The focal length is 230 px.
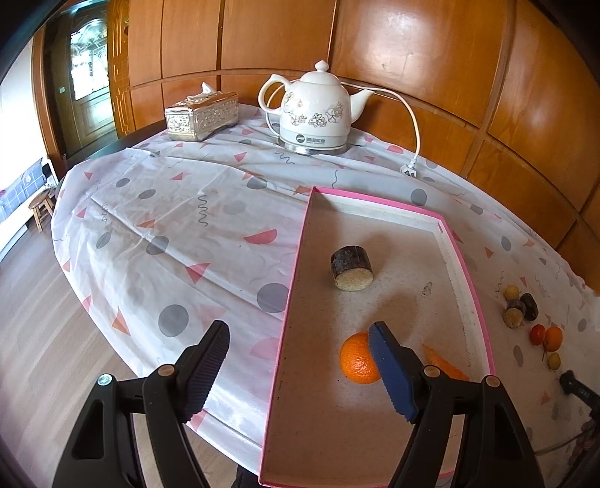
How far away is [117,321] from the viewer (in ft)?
0.59

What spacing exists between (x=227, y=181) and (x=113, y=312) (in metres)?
0.24

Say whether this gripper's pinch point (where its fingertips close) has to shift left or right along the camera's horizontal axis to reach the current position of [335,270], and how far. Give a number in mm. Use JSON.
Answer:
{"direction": "right", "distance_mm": 32}

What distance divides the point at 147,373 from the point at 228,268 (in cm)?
13.3

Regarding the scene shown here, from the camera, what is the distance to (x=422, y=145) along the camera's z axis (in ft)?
1.40

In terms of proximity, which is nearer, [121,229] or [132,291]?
[132,291]

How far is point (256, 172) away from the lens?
34.3 centimetres

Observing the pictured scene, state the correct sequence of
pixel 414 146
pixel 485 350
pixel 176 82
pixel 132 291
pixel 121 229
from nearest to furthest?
1. pixel 485 350
2. pixel 132 291
3. pixel 121 229
4. pixel 414 146
5. pixel 176 82

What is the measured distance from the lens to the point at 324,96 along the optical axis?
33.8 centimetres

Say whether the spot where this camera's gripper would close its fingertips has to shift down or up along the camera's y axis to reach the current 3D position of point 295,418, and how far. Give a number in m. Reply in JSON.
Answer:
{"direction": "down", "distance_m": 0.074}

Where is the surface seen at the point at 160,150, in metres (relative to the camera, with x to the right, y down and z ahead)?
(-0.314, -0.254, 0.414)

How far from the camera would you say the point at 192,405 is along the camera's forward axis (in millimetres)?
62

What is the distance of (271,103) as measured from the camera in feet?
1.66

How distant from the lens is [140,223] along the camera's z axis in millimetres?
250

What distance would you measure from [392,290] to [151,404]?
21.4 centimetres

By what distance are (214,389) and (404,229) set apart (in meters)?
0.28

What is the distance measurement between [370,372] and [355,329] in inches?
2.12

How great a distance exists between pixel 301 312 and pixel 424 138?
48.3cm

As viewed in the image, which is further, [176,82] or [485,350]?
[176,82]

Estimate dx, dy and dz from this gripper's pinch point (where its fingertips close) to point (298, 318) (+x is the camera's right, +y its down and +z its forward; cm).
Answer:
(0.0, 1.2, 5.5)

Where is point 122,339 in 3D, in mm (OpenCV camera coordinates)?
(-178, 79, 173)

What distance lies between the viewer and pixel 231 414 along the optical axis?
0.459ft

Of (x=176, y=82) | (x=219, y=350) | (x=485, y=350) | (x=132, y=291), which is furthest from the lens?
(x=176, y=82)

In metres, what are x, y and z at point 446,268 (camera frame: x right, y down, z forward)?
(0.182, 0.009, 0.242)

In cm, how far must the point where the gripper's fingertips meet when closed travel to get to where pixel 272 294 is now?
7.5

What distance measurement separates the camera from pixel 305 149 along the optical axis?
413mm
